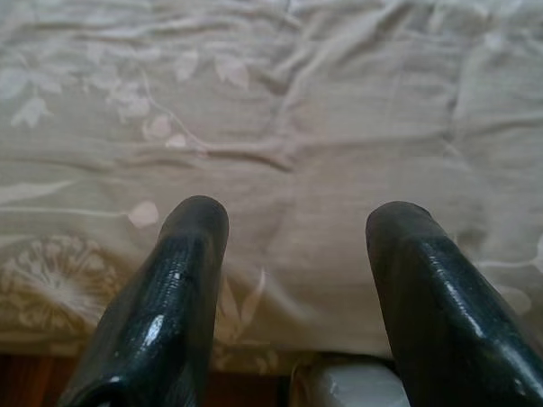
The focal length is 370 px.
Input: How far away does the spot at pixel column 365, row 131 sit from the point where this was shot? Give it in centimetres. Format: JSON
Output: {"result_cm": 29.9}
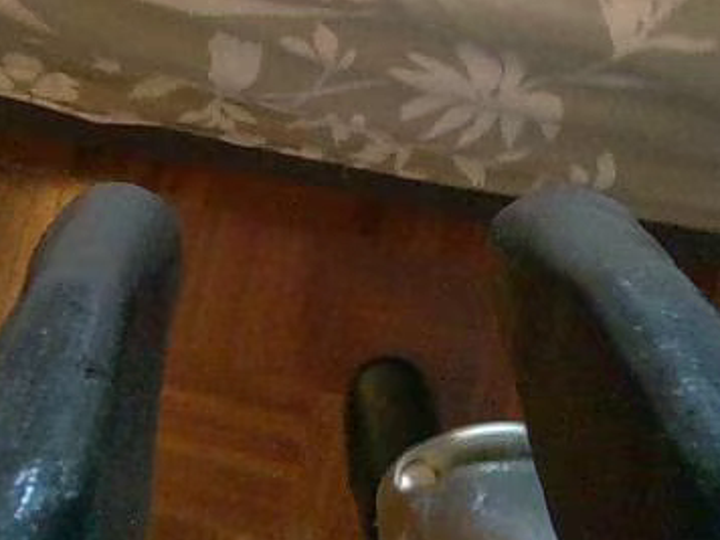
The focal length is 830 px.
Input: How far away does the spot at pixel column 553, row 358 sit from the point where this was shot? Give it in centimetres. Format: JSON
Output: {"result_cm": 8.9}
